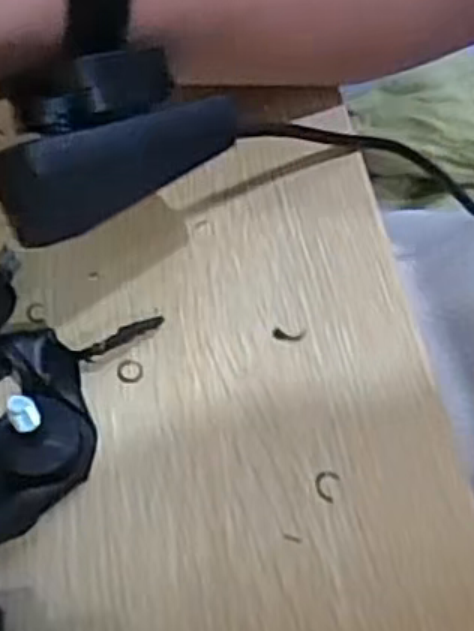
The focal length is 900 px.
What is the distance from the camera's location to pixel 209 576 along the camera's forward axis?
267mm

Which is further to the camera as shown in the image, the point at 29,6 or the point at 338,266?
the point at 338,266

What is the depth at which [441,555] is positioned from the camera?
0.911 feet

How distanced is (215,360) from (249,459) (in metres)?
0.034

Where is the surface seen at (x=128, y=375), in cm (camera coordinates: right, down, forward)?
(-3.5, 1.9, 29.2)

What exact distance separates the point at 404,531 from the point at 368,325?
6.4 centimetres

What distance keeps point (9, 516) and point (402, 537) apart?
114 millimetres

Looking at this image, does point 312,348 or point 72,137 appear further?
point 312,348

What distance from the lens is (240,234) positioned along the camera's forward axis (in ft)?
1.044

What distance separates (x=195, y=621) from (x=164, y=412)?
61mm

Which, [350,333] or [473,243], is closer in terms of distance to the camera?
[350,333]

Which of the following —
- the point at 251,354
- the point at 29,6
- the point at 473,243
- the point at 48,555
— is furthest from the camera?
the point at 473,243

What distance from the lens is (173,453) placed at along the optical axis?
280 mm

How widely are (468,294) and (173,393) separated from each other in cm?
19.7

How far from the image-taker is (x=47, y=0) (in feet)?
0.723

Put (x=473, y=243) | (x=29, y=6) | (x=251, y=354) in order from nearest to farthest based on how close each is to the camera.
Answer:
1. (x=29, y=6)
2. (x=251, y=354)
3. (x=473, y=243)

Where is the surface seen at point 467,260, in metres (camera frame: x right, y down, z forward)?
(0.109, -0.028, 0.450)

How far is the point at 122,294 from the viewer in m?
0.305

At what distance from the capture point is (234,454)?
0.926ft

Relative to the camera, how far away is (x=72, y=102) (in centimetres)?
23.3

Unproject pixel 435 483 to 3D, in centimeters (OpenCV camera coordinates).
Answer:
(5.8, 4.9, 28.6)

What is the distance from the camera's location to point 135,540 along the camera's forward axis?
0.269 m

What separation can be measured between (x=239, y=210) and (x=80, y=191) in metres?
0.090
